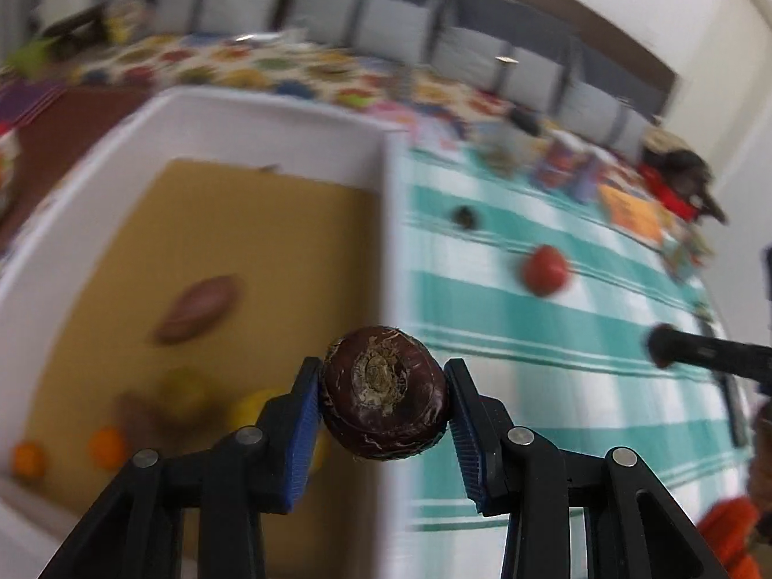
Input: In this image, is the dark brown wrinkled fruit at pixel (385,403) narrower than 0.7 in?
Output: No.
